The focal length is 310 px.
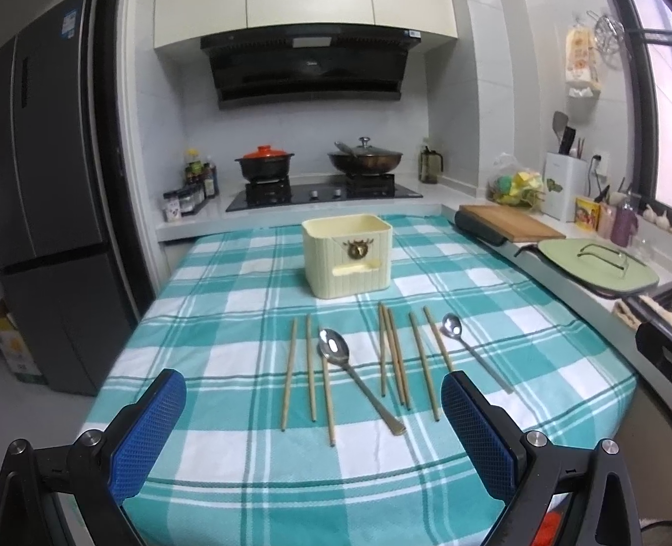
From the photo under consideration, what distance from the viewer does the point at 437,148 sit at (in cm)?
141.5

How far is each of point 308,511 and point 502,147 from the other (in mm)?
1340

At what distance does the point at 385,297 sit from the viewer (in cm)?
57.9

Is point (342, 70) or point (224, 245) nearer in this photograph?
point (224, 245)

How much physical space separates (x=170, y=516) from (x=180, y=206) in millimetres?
1050

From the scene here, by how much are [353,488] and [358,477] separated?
0.56 inches

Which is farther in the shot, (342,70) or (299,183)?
(299,183)

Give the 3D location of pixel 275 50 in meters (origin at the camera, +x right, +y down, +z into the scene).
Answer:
(-0.233, -0.947, 1.025)

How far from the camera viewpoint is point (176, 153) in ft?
3.762

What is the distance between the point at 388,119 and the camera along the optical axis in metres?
1.426

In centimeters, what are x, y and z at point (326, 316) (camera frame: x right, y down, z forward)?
(-1.6, 7.5, 52.7)

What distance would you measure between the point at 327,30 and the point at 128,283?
47.76 inches

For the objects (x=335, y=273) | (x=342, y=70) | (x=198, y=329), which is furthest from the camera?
(x=342, y=70)

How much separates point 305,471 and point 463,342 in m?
0.309

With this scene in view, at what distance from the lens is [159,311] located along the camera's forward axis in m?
0.542

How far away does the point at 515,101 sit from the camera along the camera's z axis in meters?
0.976

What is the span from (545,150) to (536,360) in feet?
3.190

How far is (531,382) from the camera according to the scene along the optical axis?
34.8cm

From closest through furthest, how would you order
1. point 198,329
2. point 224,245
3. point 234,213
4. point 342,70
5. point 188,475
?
point 188,475, point 198,329, point 224,245, point 234,213, point 342,70

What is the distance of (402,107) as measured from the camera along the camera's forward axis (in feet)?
4.617

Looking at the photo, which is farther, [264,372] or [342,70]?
[342,70]

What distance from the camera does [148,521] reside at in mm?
177

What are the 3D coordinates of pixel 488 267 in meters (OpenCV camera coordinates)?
(0.380, -0.018, 0.697)
